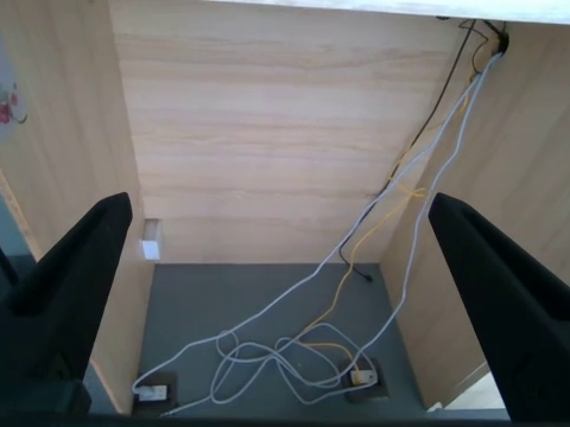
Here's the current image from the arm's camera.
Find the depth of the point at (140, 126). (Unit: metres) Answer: I'd estimate 0.855 m.
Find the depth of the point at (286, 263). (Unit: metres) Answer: I'd estimate 1.253 m.
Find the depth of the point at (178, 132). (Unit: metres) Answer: I'd estimate 0.880 m.
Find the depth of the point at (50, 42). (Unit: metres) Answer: I'd estimate 0.472 m.
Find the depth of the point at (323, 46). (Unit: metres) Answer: I'd estimate 0.797 m.
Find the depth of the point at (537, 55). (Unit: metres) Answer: I'd estimate 0.734 m.
